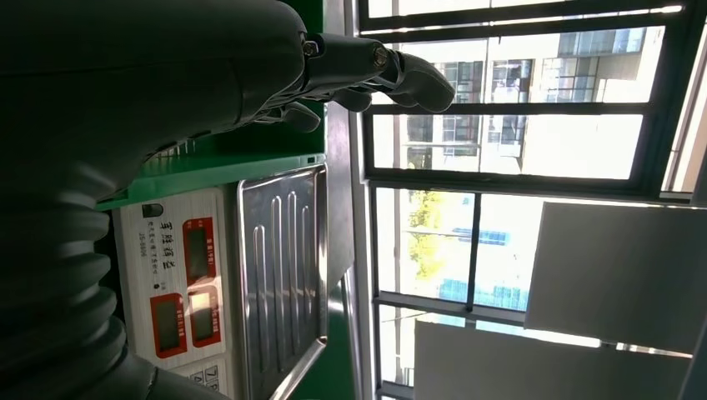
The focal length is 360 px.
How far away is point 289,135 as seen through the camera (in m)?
0.399
